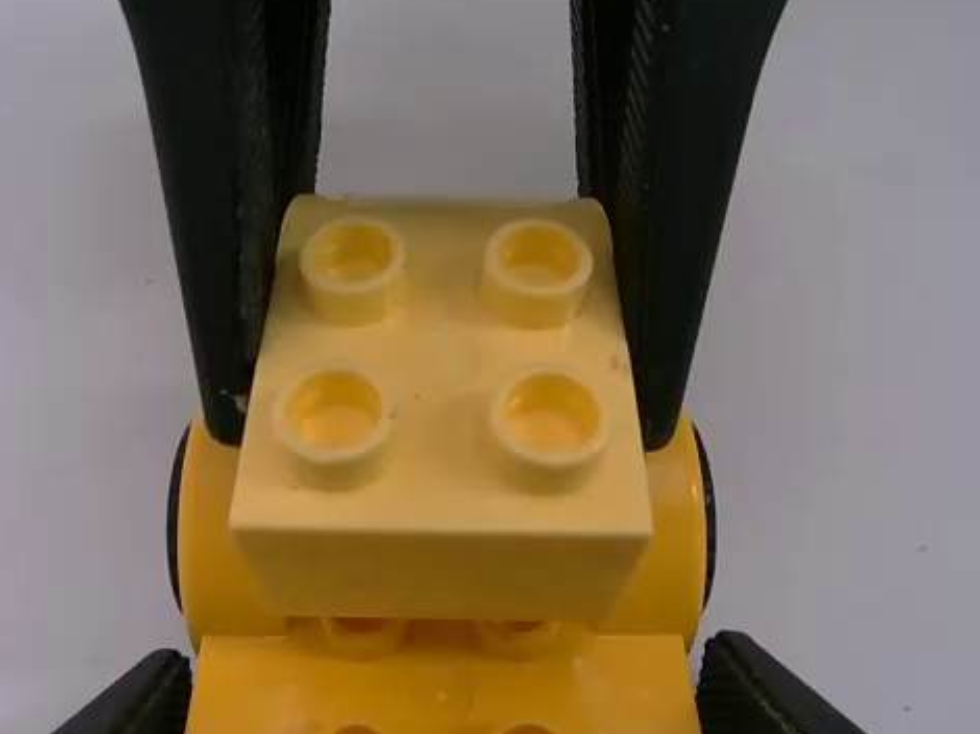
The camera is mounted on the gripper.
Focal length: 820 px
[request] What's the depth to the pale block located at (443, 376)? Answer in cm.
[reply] That's 7.1 centimetres.
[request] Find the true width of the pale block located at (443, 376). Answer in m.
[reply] Looks like 0.033 metres.
